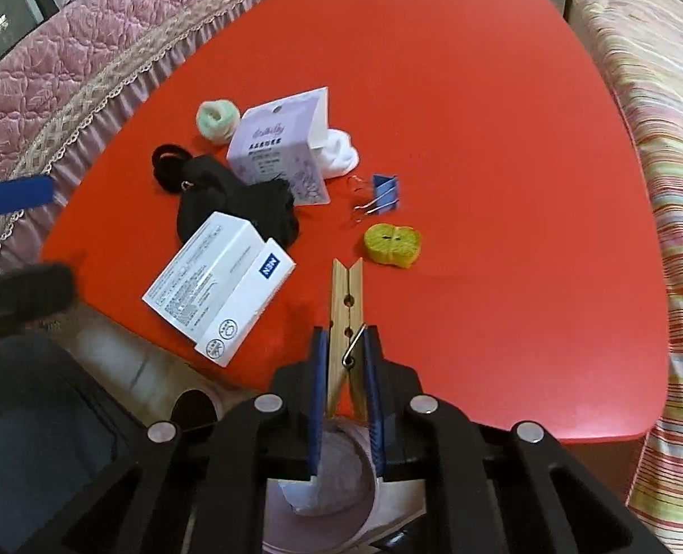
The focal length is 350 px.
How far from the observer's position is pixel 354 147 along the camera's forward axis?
243 mm

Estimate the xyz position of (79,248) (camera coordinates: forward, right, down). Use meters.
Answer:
(0.242, -0.231, -0.021)

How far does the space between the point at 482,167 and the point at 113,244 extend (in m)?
0.288

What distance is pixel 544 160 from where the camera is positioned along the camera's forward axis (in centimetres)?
21.6

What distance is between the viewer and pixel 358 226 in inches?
8.27

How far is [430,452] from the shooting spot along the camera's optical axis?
0.071 meters

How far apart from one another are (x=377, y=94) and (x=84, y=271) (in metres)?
0.293

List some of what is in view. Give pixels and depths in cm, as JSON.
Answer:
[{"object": "white wad", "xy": [341, 153], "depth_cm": 21.0}, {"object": "red table", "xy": [454, 85], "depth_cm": 26.9}, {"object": "wooden clothespin", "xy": [347, 308], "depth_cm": 12.6}, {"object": "blue binder clip", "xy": [379, 195], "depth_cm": 19.7}]

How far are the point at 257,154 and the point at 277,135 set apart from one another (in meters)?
0.017

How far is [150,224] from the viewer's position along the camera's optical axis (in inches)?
9.40

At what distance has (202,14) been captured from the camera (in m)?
0.386

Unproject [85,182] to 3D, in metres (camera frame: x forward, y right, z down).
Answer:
(0.286, -0.274, -0.096)

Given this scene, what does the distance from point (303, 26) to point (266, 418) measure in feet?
1.564

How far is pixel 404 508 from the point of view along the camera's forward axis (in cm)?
50.9

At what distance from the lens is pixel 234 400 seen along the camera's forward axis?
635 mm

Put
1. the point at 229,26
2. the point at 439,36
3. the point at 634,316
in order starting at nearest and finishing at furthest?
the point at 634,316
the point at 439,36
the point at 229,26

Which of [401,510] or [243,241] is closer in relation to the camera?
[243,241]

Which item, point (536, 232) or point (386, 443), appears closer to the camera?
point (386, 443)
